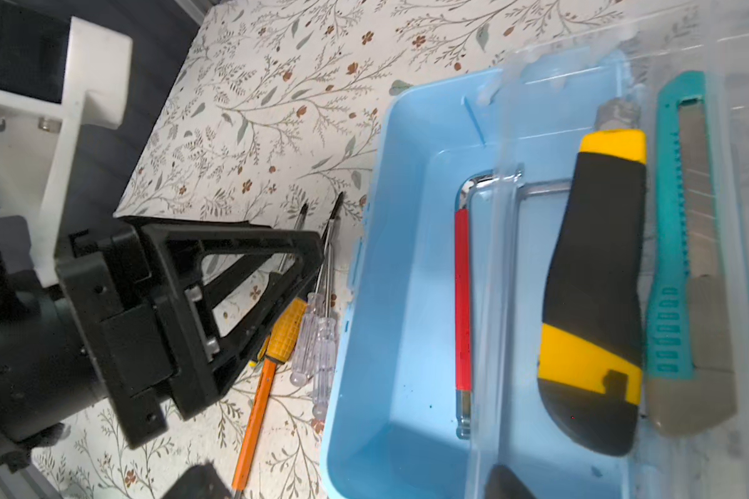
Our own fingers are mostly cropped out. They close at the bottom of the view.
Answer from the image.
Input: Where is the teal snap-off knife at pixel [686, 247] left-right relative to the gripper fingers, and how far? Round it.
Output: Right by 15 cm.
Input: Where is the yellow-and-black utility knife at pixel [596, 286] left-right relative to the gripper fingers, and how far? Round it.
Output: Right by 11 cm.
Input: Report the depth value at the yellow-and-black utility knife at pixel [596, 286]. Round it.
Output: About 18 cm.
Input: What distance is the teal snap-off knife at pixel [686, 247] from the camera at? Round it.
Output: About 18 cm.
